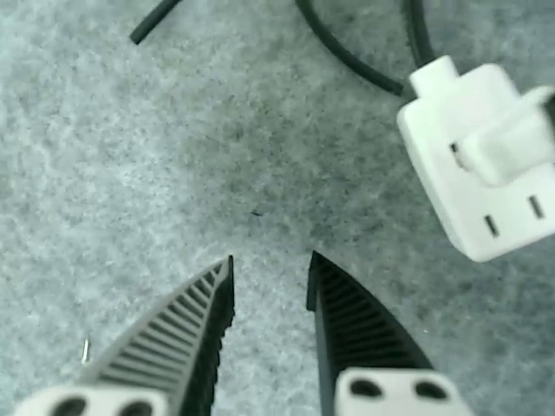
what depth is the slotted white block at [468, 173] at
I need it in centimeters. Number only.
10.3
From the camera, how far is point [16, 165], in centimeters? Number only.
14.1
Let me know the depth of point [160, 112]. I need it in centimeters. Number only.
13.2
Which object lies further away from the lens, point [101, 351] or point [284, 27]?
point [101, 351]
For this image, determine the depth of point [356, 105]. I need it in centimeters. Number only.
12.4
